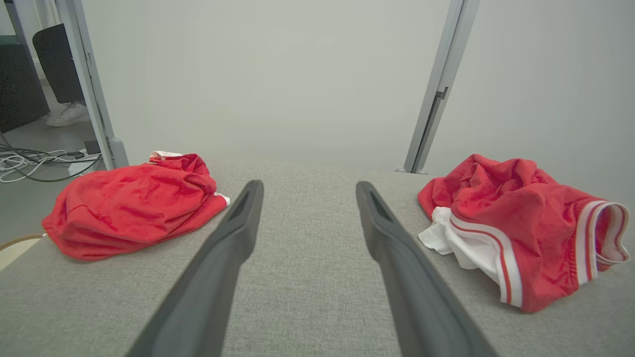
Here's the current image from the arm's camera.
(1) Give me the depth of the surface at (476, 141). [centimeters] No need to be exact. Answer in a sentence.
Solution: From the viewpoint of this photo, the surface at (476, 141) is 74 cm away.
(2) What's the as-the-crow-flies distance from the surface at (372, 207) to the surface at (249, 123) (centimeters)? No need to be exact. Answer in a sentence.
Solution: The segment joining the surface at (372, 207) and the surface at (249, 123) has a length of 73 cm.
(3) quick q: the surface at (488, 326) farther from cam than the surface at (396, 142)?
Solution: No
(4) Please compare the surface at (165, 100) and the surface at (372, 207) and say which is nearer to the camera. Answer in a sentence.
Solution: Out of the surface at (165, 100) and the surface at (372, 207), closest to the camera is the surface at (372, 207).
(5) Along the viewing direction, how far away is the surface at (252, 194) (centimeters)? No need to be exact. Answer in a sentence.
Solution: Seen from the camera, the surface at (252, 194) lies at a depth of 9 cm.
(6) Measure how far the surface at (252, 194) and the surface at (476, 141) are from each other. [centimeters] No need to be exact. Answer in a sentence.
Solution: The distance of the surface at (252, 194) from the surface at (476, 141) is about 83 cm.
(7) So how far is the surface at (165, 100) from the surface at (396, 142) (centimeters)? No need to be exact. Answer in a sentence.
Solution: Measured point to point, the surface at (165, 100) and the surface at (396, 142) are 72 cm apart.
